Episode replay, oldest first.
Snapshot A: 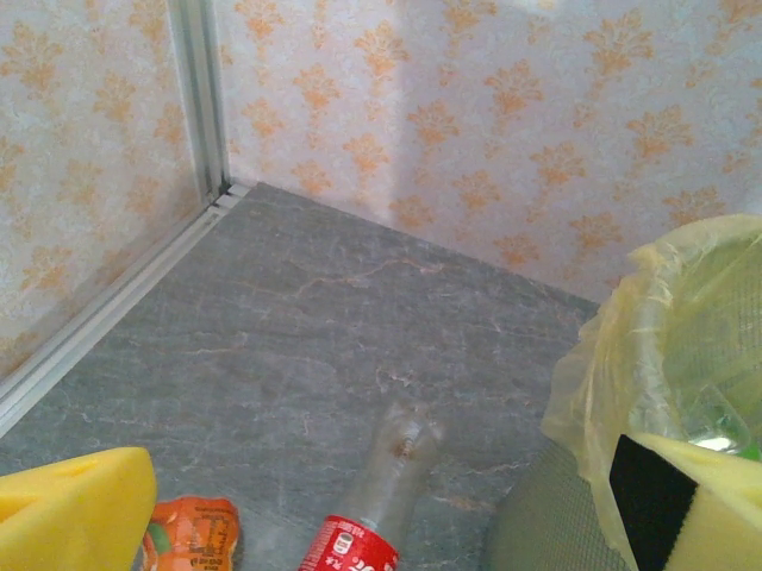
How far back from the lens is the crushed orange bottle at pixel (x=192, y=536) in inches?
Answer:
12.2
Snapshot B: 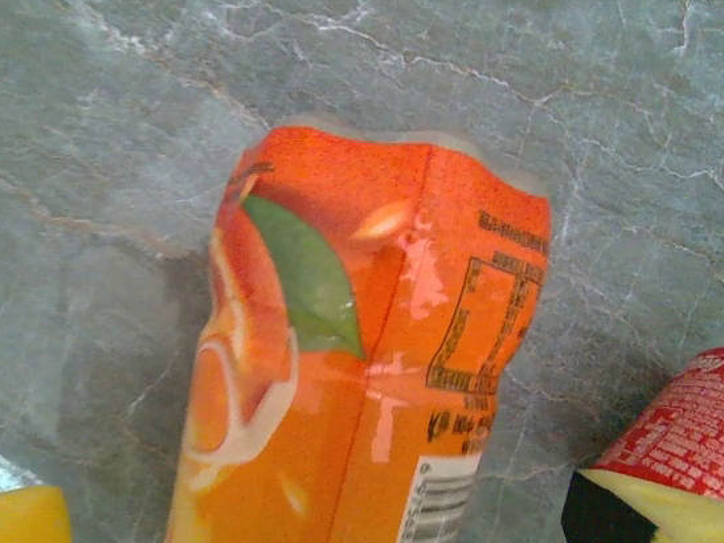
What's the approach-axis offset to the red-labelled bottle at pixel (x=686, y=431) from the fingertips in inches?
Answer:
1.0
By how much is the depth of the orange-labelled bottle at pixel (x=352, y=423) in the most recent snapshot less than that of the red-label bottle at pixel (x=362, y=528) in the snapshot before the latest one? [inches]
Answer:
9.8
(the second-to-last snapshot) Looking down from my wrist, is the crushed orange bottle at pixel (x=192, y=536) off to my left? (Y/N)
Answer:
Y
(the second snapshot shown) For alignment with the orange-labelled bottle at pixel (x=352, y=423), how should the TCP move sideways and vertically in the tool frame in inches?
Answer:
right by 0.2 / up by 0.9
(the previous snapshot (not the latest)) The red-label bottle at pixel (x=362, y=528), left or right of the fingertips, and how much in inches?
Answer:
left by 0.5
